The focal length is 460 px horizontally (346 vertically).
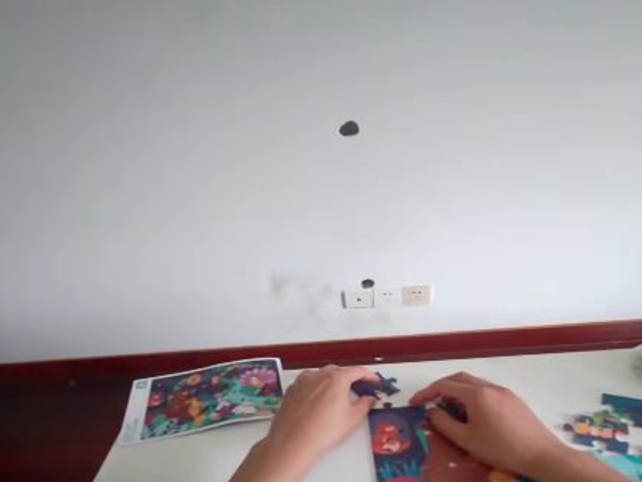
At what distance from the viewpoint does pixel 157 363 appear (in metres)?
1.741

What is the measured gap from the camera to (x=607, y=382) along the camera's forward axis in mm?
448

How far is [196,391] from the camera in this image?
512mm

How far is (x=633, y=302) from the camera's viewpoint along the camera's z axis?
1386 mm

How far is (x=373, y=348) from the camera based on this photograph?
5.667ft

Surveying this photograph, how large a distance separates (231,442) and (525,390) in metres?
0.316

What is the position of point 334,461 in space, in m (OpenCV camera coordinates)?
(0.012, 0.271, 0.383)

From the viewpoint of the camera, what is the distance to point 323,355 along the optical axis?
5.621 feet

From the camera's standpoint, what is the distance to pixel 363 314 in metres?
1.417

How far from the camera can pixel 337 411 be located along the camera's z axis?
1.250 ft

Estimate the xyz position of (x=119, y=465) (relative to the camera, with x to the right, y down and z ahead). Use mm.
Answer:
(-200, 293, 414)

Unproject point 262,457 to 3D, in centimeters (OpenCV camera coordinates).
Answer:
(-4.6, 22.4, 32.7)

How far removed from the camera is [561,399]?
1.413ft
